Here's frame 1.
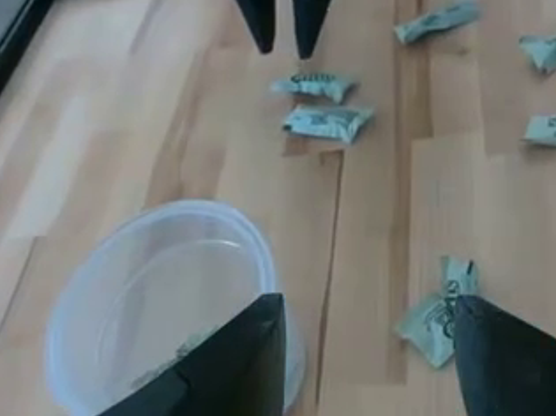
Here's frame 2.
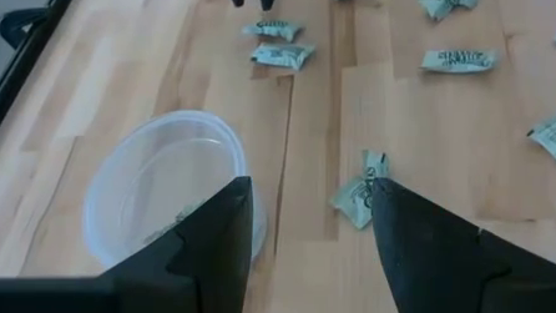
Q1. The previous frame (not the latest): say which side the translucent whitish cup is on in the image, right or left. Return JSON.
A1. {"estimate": "left"}

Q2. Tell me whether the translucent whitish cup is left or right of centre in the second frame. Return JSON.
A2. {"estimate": "left"}

